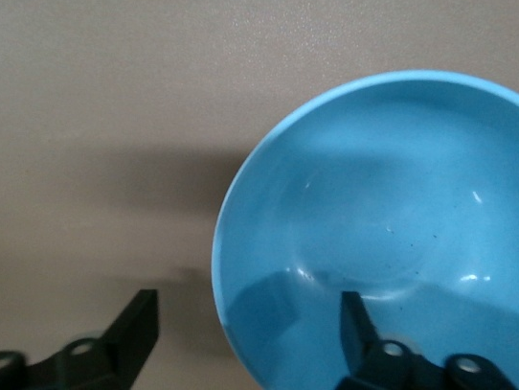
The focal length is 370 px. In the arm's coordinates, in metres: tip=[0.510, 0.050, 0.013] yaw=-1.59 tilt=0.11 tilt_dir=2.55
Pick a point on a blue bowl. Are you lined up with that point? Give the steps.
Blue bowl: at (414, 189)
Spot straight below the gripper: (249, 304)
Offset right in the image ~ 0.072 m
Offset up in the image ~ 0.050 m
Image right, in the arm's axes = (cos(yaw), sin(yaw)) = (cos(-1.59), sin(-1.59)) = (-0.019, -1.000)
Image up, in the arm's axes = (-sin(yaw), cos(yaw)) = (1.000, -0.019)
Move = offset right * image right + offset up * image up = 0.072 * (-0.019, -1.000) + 0.050 * (1.000, -0.019) = (0.049, -0.073) m
Goal = tip + move = (0.510, 0.050) + (0.049, -0.073) = (0.559, -0.023) m
Distance to move = sqrt(0.049**2 + (-0.073)**2) = 0.088 m
Lined up (within 0.02 m)? 0.088 >= 0.02, so no
